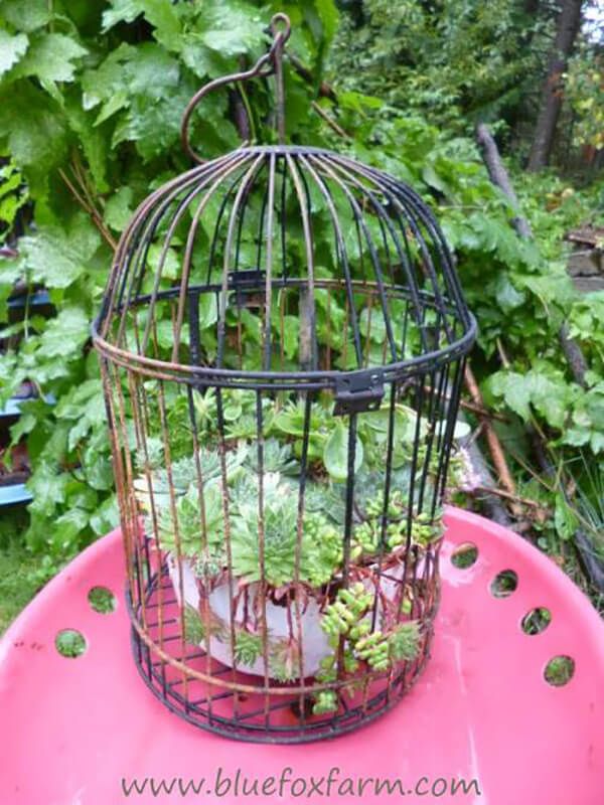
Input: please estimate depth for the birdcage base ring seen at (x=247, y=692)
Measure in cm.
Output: 55
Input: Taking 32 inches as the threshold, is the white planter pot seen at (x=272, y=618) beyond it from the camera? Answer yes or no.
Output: no
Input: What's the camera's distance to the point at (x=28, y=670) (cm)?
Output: 60
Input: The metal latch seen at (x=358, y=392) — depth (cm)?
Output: 47
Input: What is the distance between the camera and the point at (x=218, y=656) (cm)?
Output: 58
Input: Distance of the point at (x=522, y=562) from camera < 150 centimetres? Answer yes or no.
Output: yes
